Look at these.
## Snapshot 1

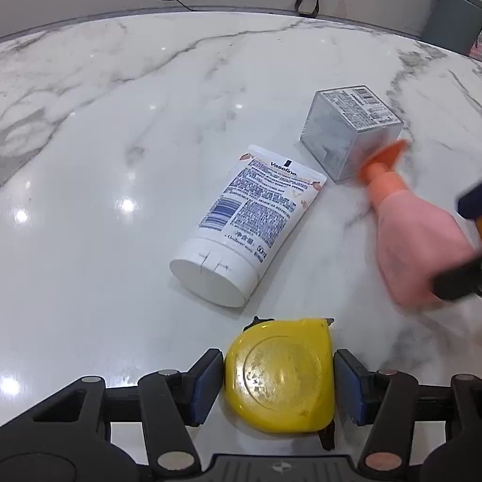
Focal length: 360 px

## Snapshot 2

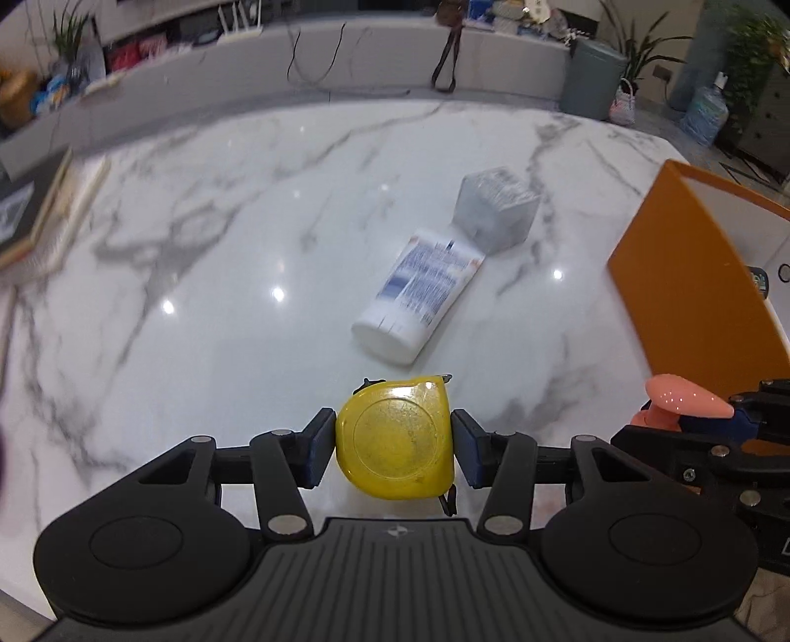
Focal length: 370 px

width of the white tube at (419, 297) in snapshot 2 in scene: 43 mm
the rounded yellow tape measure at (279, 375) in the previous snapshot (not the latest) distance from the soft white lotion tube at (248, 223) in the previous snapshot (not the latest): 76 mm
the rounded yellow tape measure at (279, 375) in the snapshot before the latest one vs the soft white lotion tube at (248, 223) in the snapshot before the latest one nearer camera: the rounded yellow tape measure
